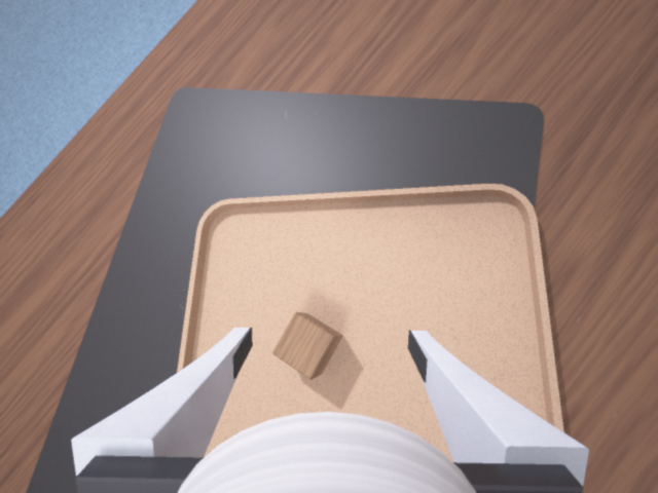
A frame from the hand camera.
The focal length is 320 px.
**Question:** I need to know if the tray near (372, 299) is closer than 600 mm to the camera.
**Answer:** Yes

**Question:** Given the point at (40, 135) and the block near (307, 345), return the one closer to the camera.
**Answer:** The block near (307, 345)

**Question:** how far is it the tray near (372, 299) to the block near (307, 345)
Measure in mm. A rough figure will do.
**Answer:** Approx. 74 mm

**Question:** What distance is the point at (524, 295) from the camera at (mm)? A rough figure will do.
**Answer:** Approx. 265 mm

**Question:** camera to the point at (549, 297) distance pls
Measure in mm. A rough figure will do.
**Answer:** Approx. 265 mm

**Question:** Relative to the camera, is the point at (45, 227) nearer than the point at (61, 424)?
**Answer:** No

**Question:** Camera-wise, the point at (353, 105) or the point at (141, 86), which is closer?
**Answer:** The point at (353, 105)

